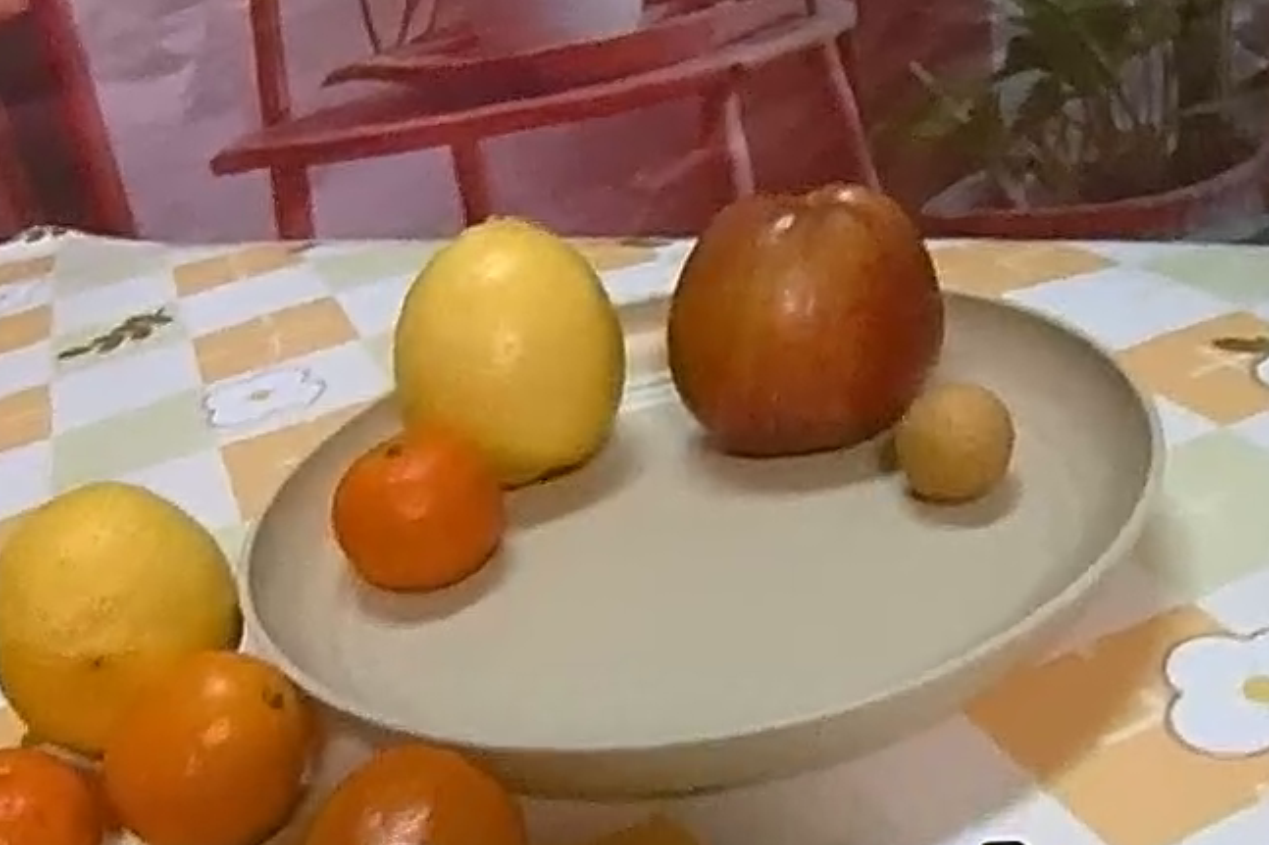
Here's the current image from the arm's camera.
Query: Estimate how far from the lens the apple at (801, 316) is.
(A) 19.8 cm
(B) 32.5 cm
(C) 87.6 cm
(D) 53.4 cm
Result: B
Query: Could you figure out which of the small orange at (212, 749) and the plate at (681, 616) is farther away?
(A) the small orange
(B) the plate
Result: B
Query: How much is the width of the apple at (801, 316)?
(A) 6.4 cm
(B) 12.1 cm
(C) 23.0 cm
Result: A
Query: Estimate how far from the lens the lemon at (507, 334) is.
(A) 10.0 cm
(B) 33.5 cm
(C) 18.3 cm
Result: B
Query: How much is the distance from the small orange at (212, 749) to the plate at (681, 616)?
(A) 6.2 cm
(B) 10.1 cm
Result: B
